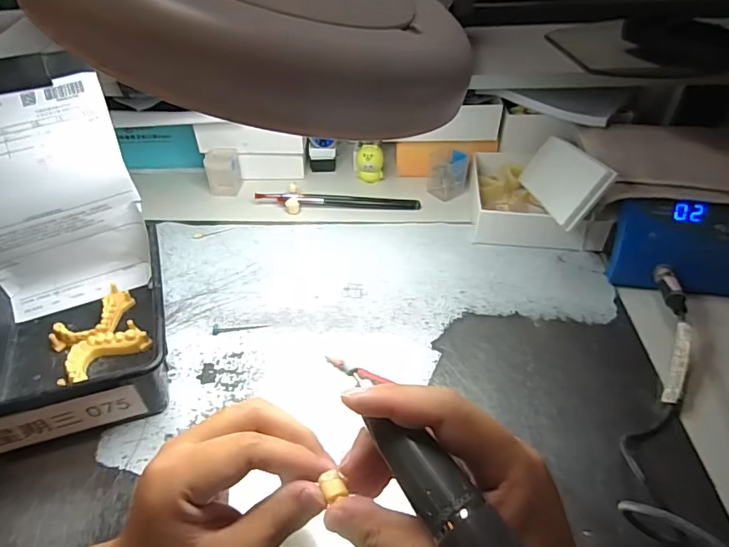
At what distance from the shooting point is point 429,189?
0.602 meters

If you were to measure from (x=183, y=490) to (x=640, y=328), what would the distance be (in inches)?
15.36

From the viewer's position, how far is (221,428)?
9.65 inches

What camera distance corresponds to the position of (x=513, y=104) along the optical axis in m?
0.570

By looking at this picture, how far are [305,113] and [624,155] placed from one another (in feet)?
1.283

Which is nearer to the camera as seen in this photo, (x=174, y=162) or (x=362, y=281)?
(x=362, y=281)

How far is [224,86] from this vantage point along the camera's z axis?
17.9cm

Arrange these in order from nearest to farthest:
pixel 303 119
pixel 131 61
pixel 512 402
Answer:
pixel 131 61 < pixel 303 119 < pixel 512 402

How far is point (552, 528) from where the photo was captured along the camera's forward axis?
0.687ft

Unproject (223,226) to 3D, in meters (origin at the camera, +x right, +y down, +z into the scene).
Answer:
(-0.163, -0.054, 0.548)

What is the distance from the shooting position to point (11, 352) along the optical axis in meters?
0.406

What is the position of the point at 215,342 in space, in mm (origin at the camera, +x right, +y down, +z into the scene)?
(-133, 62, 425)

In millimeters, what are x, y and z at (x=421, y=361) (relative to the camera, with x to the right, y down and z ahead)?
(46, 72, 408)

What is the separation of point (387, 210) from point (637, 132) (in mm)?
262

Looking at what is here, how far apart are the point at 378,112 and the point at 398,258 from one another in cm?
29.3

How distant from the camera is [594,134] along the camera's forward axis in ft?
1.686

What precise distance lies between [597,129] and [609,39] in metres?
0.101

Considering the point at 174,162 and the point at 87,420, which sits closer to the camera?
the point at 87,420

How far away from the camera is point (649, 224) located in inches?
18.02

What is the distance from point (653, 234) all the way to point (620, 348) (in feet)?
0.356

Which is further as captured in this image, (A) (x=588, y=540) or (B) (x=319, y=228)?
(B) (x=319, y=228)

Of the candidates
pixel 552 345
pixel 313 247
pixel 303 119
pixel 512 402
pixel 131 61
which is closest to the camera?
pixel 131 61

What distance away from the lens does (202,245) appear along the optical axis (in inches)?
20.75
